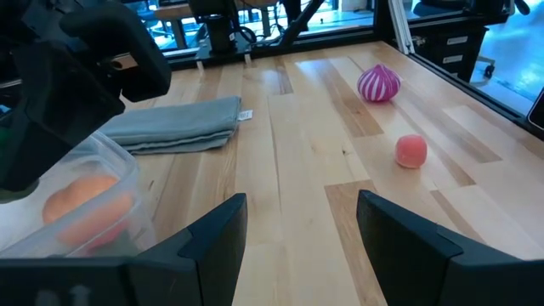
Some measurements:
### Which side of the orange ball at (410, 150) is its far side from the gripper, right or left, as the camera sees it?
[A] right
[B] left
[A]

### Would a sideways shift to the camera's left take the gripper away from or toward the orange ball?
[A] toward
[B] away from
[B]

